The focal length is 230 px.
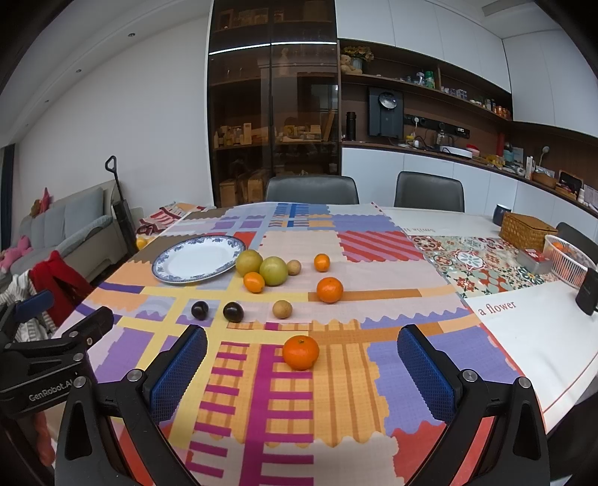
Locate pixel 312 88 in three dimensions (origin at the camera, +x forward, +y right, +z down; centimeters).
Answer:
(120.8, 6.2, -110.4)

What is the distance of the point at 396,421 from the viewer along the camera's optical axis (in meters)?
0.172

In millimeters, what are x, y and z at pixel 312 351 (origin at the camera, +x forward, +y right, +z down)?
(236, 11, 101)

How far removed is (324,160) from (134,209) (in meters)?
1.794

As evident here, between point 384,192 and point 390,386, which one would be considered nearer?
point 390,386

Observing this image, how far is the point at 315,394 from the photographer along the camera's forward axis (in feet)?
0.694

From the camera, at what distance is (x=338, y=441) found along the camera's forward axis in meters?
0.161

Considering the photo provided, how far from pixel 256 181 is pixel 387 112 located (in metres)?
1.093

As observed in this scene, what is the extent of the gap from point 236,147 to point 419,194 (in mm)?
1139

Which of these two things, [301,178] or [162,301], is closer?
[162,301]

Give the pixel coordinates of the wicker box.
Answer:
[525,230]

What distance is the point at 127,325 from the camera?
0.927ft

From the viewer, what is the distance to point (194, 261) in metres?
0.469

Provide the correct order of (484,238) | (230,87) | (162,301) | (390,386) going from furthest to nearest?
(230,87), (484,238), (162,301), (390,386)

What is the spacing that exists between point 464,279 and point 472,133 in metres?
1.952

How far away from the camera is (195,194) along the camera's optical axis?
1735mm

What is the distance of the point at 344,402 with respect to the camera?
0.655 ft

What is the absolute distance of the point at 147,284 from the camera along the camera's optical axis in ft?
1.263
